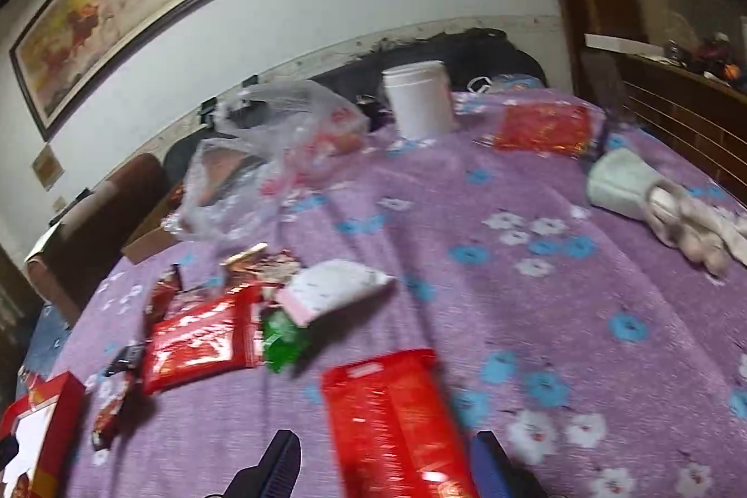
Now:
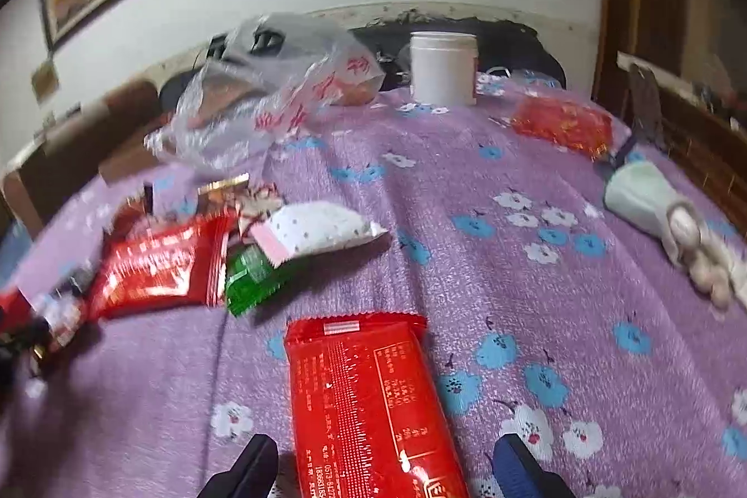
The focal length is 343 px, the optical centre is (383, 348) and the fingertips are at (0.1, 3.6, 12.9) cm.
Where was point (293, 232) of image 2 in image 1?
[313, 295]
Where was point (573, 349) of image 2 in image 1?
[570, 350]
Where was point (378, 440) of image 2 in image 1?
[401, 458]
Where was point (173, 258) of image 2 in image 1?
[212, 330]
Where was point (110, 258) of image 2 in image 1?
[155, 336]
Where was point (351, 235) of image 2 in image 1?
[362, 288]
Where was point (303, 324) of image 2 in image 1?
[333, 372]
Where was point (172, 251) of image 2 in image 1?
[210, 323]
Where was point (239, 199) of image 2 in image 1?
[259, 267]
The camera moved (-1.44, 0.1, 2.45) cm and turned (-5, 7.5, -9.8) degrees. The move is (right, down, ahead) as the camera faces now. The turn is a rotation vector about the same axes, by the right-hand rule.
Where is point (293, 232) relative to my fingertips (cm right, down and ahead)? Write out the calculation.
Same point in image 1: (313, 295)
Lens distortion: too large to triangulate
Depth ≈ 16.0 cm
Right of the camera ≈ -4.5 cm
Down from the camera ≈ -5.8 cm
From the fingertips = (right, down, depth) - fingertips = (-4.5, -5.8, 16.0) - (0.1, 3.6, 12.9) = (-4.6, -9.4, 3.1) cm
Would closing now pinch that exact spot? no
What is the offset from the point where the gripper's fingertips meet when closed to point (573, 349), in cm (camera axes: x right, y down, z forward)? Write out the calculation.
Same point in image 1: (570, 350)
Lens distortion: large, but it mostly cancels out here
Without the rotation = (570, 350) rotated by (5, -7.5, 9.8) degrees = (515, 347)
Disparity in x = 515 - 573 = -58 px
Pixels from centre = 515 - 383 = 132 px
Depth = (focal length · move right - pixels from centre · move ahead) / disparity = (343 · (-1.44) - 132 · 2.45) / (-58) = (-493.92 - 323.4) / (-58) = -817.32 / (-58) = 14.1 cm
Right of the camera ≈ 8.8 cm
Down from the camera ≈ 0.0 cm
From the fingertips = (right, down, depth) - fingertips = (8.8, 0.0, 14.1) - (0.1, 3.6, 12.9) = (8.7, -3.6, 1.2) cm
Would closing now pinch that exact spot? no
